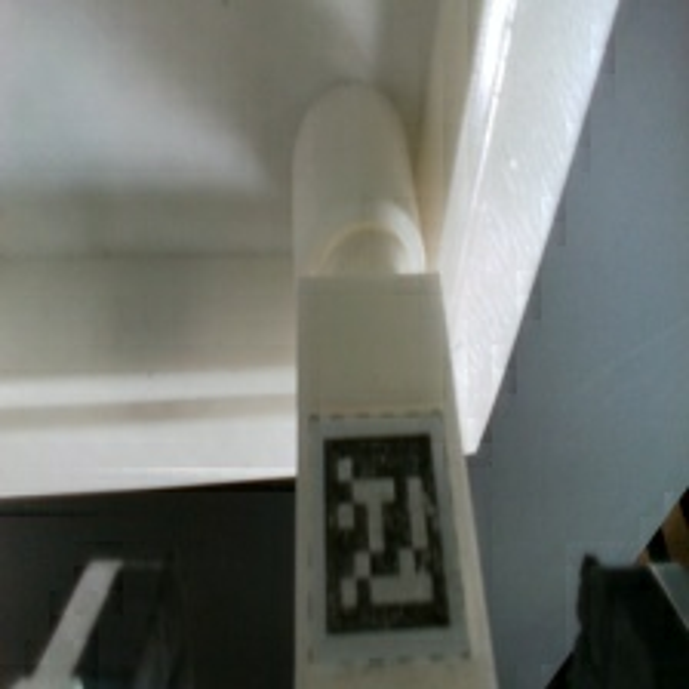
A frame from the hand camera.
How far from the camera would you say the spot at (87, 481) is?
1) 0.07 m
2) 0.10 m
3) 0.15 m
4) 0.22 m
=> 3)
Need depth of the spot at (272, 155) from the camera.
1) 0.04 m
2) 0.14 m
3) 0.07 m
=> 2)
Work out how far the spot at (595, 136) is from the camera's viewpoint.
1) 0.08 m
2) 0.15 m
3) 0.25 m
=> 2)
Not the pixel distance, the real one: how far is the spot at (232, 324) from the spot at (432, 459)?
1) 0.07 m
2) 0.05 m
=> 1)
